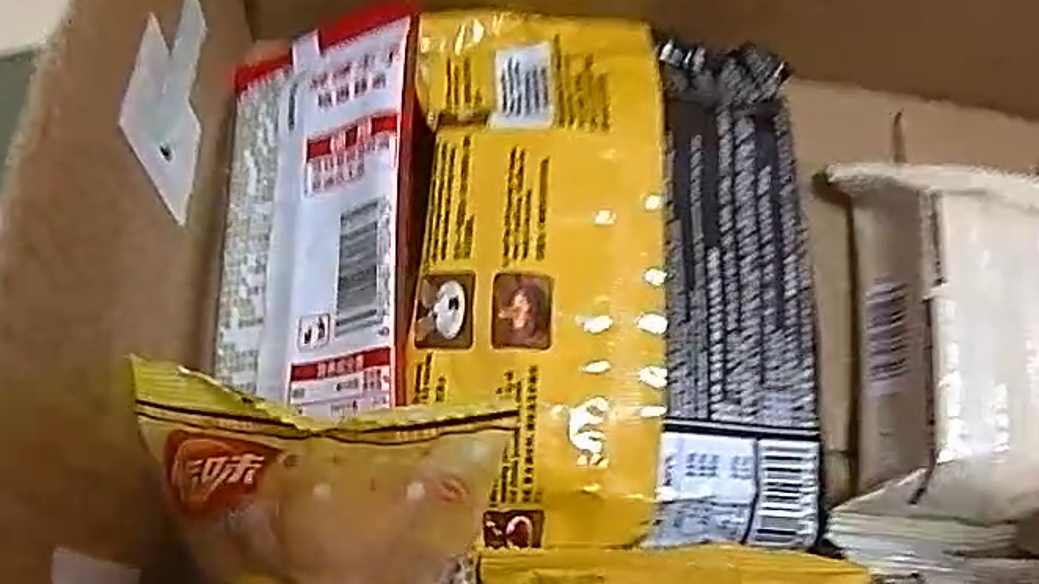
- Pretend the robot grabs the yellow pack located at (548, 272) and brings it to the black pack located at (735, 302). Does the gripper carry it left or right in the frame?
= right
- Which direction in the image, down or up, should the red-white pack located at (327, 209) be moved toward the black pack located at (735, 302)?
= down
- As the camera sees it, how much left or right, up or down, and forward or back does the red-white pack located at (327, 209) need to travel to get to the yellow pack located at (548, 272)? Give it in cm.
= right 5.2, down 1.6, back 0.4
- The gripper's maximum opening is 2 cm. Is the yellow pack located at (548, 272) narrow enough to go between the fingers? True or false?
= False.
